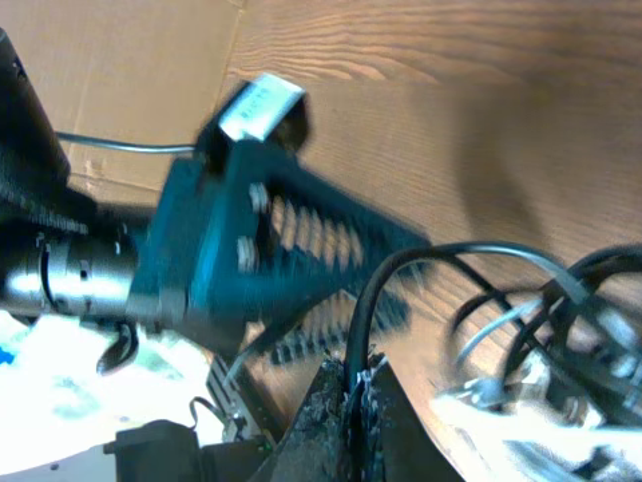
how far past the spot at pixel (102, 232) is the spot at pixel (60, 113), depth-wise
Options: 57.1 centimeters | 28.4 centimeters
57.1 centimeters
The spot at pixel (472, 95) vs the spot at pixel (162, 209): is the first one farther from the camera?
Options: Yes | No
Yes
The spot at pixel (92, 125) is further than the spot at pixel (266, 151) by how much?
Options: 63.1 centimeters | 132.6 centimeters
63.1 centimeters
